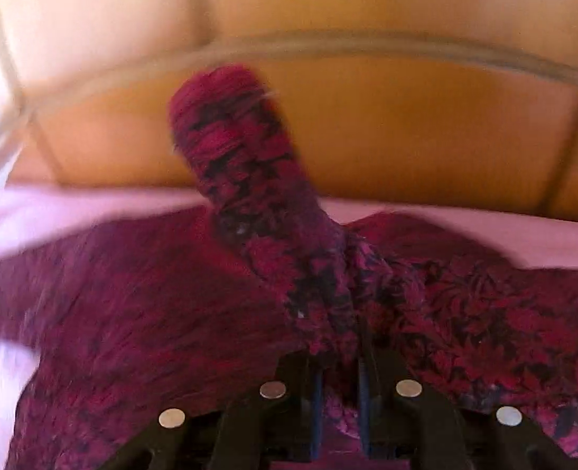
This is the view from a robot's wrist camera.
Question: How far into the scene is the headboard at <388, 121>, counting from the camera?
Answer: That's 27.1 centimeters.

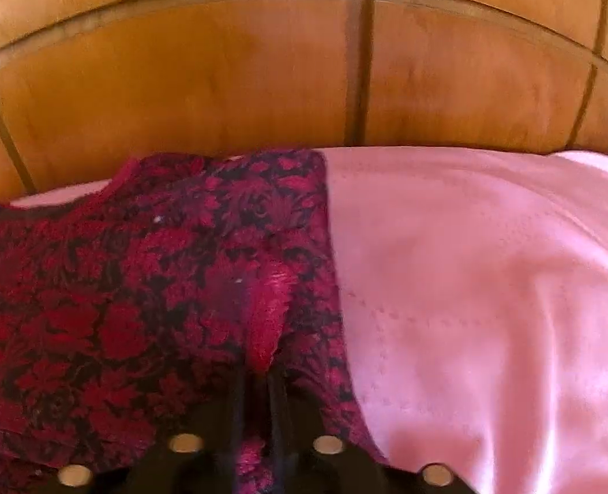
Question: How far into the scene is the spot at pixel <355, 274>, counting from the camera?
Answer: That's 20.7 centimeters.

